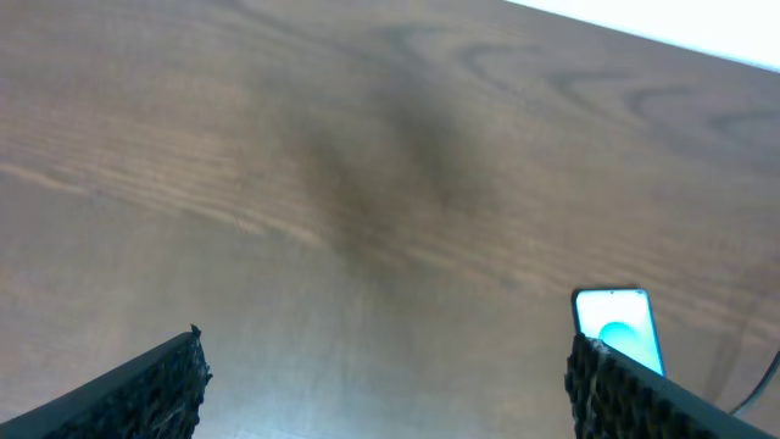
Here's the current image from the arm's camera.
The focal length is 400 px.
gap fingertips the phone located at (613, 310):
13.7 inches
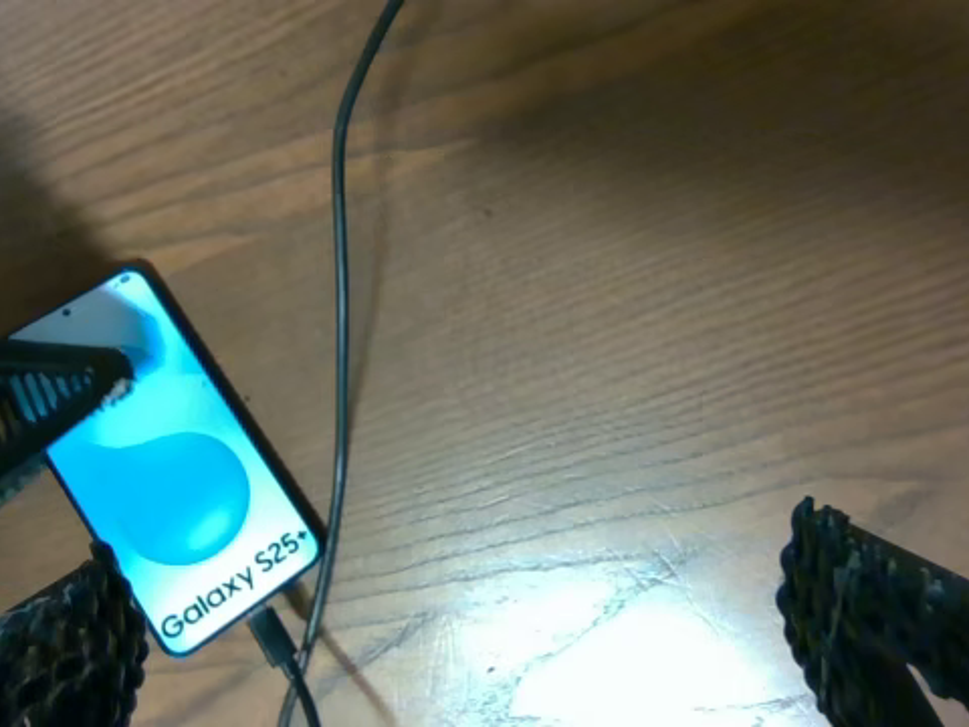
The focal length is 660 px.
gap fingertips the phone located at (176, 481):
8.8 inches
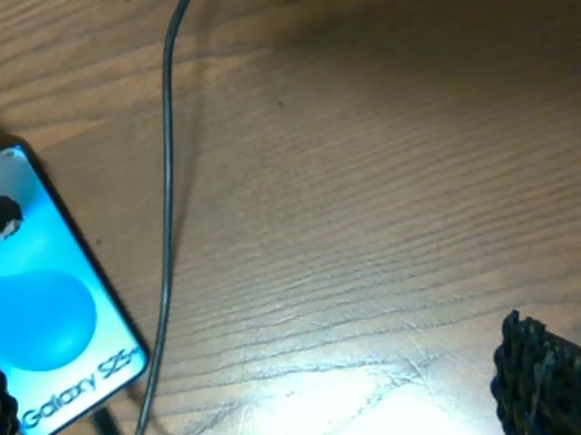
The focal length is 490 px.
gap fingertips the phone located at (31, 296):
8.9 inches
